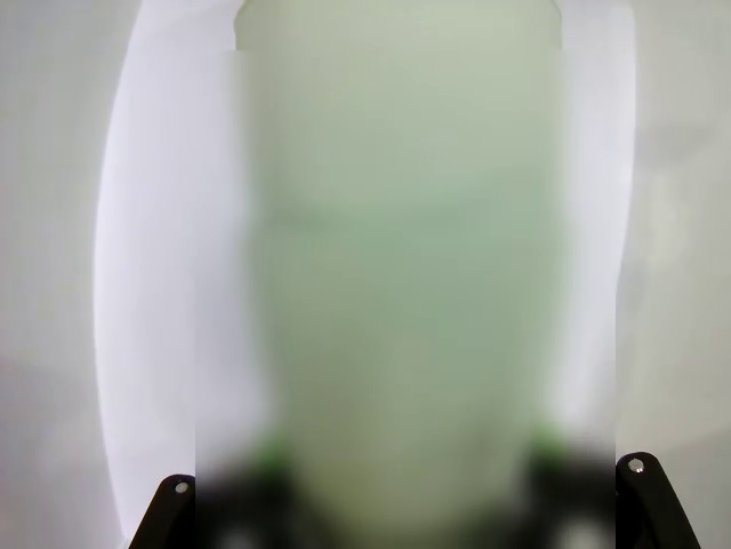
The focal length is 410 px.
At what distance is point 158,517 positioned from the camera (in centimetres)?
7.4

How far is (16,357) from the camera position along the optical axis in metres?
0.182

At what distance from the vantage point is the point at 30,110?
0.574 ft

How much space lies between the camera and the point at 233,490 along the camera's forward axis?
0.089m
